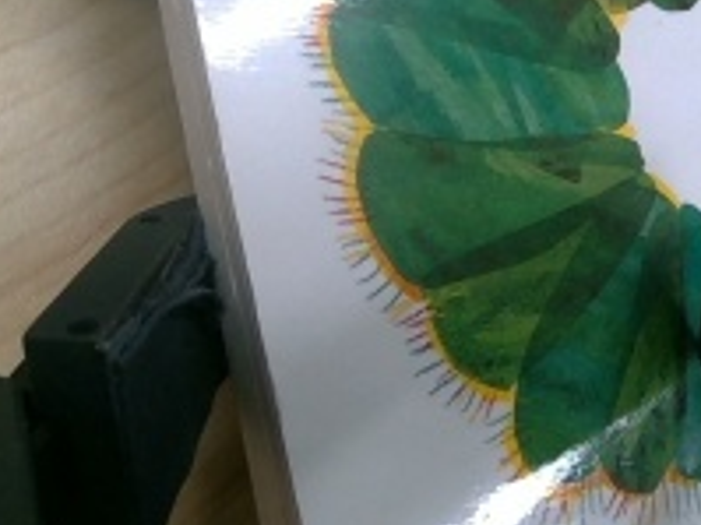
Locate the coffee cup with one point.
No coffee cup in view, so I can't say.
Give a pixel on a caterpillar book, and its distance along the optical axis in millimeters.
(561, 167), 90 millimetres
